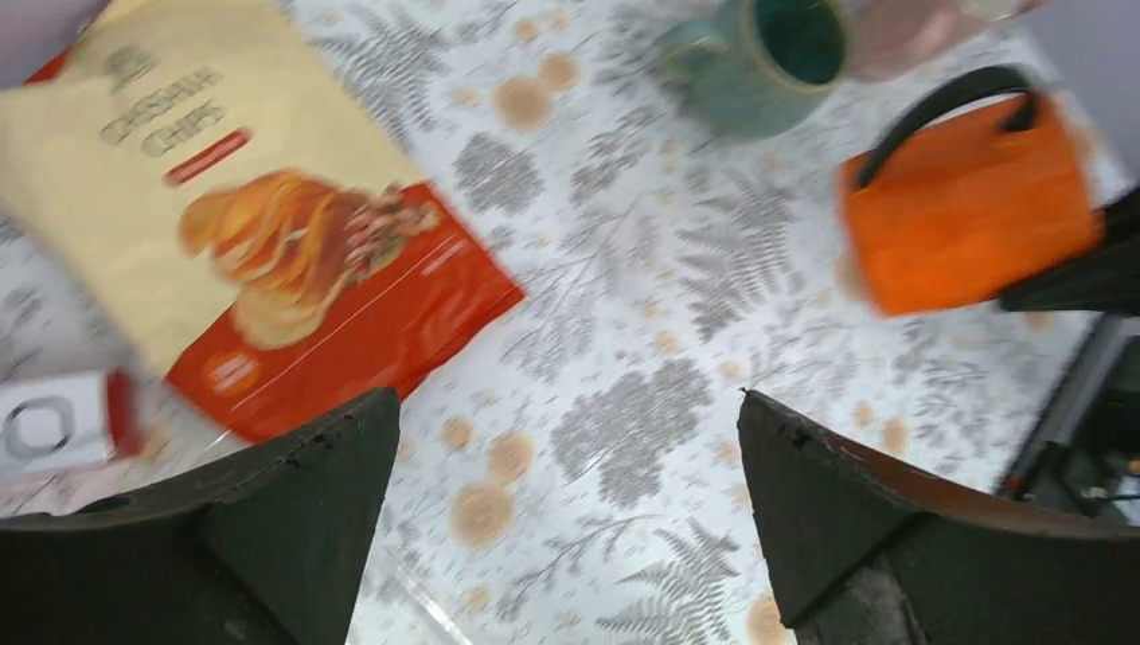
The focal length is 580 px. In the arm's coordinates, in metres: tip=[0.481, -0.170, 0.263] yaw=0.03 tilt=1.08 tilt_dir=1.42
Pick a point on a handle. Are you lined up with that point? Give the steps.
Handle: pixel (991, 81)
Spot straight below the gripper: (454, 419)
Error right in the image: about 0.158 m
Error up in the image: about 0.117 m
Image right, in the arm's axes = (cos(yaw), sin(yaw)) = (cos(0.03), sin(0.03)) = (1.000, 0.030)
Image up, in the arm's axes = (-sin(yaw), cos(yaw)) = (-0.030, 1.000)
Move = error right * image right + error up * image up = 0.158 * (1.000, 0.030) + 0.117 * (-0.030, 1.000) = (0.154, 0.122) m
Target = tip + move = (0.481, -0.170) + (0.154, 0.122) = (0.635, -0.048) m
Distance to move = sqrt(0.154^2 + 0.122^2) = 0.196 m
Lined up (within 0.02 m)? 0.196 >= 0.02, so no
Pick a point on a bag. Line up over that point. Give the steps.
Bag: pixel (270, 251)
Spot straight below the gripper: (454, 419)
Error right in the image: about -0.113 m
Error up in the image: about 0.095 m
Image right, in the arm's axes = (cos(yaw), sin(yaw)) = (cos(0.03), sin(0.03)) = (1.000, 0.030)
Image up, in the arm's axes = (-sin(yaw), cos(yaw)) = (-0.030, 1.000)
Move = error right * image right + error up * image up = -0.113 * (1.000, 0.030) + 0.095 * (-0.030, 1.000) = (-0.116, 0.092) m
Target = tip + move = (0.481, -0.170) + (-0.116, 0.092) = (0.365, -0.078) m
Distance to move = sqrt((-0.116)^2 + 0.092^2) = 0.148 m
Lined up before the move (within 0.02 m)? 0.148 >= 0.02, so no
